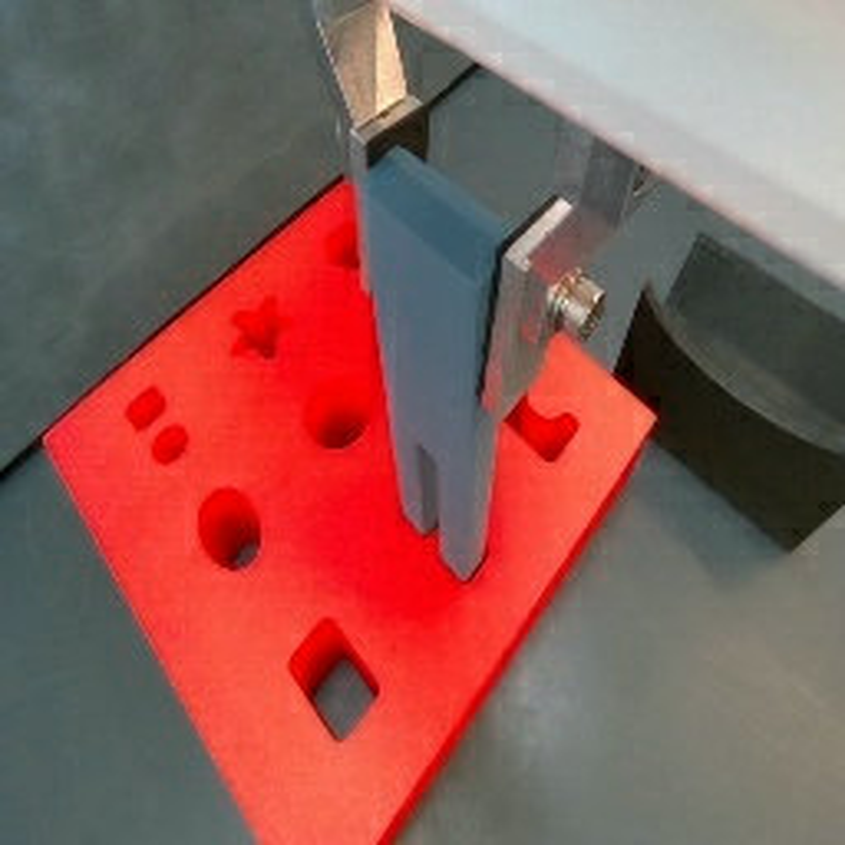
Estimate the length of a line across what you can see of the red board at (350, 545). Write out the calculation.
Physical size ≈ 23.6 cm
Edges: (109, 377), (507, 655)
Size in pixels = √((507 − 109)² + (655 − 377)²) = 485 px
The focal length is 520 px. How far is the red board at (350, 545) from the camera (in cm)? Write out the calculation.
Distance = focal length × physical size / size in pixels = 520 × 23.6 / 485 = 25.3 cm
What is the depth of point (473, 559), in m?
0.21
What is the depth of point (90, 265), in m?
0.33
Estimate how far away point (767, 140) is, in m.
0.06
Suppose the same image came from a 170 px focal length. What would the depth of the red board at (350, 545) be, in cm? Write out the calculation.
Distance = focal length × physical size / size in pixels = 170 × 23.6 / 485 = 8.3 cm
